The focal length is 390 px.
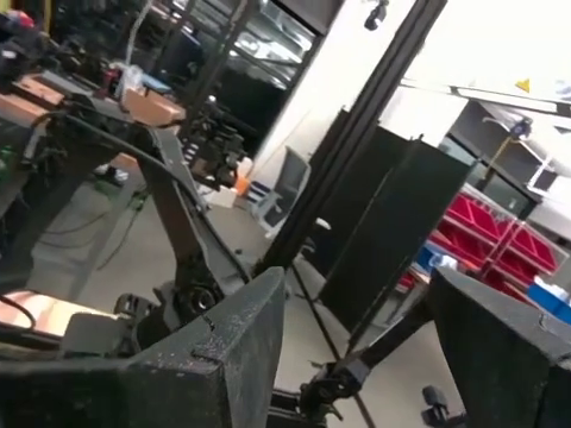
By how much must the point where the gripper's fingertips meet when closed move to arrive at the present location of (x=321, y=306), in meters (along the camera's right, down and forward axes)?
(0.319, 0.827, 3.414)

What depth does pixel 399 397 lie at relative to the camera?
9.102 ft

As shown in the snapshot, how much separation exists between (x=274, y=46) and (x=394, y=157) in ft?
7.356

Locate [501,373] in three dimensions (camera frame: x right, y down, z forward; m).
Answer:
(0.040, 0.030, 0.067)

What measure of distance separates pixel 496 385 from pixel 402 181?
3.298 metres

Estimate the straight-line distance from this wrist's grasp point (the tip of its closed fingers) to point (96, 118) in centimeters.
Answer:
43.5

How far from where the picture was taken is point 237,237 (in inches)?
148.07

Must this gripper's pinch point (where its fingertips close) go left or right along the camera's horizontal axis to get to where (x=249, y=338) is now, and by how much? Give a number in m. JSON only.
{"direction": "left", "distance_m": 0.028}

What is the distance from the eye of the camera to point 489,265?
15.369 ft

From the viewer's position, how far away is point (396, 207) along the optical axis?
10.219 ft

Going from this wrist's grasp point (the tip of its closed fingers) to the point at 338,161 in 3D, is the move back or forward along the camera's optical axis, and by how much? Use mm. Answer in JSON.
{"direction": "forward", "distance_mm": 452}

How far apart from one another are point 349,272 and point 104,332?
9.866ft

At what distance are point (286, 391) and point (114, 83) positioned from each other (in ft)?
7.541

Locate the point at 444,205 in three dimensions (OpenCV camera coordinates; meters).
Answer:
(1.124, -0.063, 2.627)

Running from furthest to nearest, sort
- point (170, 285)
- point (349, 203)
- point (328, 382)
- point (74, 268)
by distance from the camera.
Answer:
point (349, 203)
point (74, 268)
point (328, 382)
point (170, 285)

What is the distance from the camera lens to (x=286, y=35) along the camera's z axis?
4688 mm

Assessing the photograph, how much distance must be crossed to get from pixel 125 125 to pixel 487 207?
522.2 cm

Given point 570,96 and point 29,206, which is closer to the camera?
point 29,206

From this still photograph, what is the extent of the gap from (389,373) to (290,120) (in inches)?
123.96

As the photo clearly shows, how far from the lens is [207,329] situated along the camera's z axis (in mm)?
70

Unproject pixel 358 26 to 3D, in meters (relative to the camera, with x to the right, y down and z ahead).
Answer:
(0.897, -2.281, 4.629)

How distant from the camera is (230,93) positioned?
4.750 meters

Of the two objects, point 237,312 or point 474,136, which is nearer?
point 237,312

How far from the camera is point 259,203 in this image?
3.446 m

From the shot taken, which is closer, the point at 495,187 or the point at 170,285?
the point at 170,285

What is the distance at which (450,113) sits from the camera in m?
4.497

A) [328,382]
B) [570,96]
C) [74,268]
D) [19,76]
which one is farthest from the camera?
[570,96]
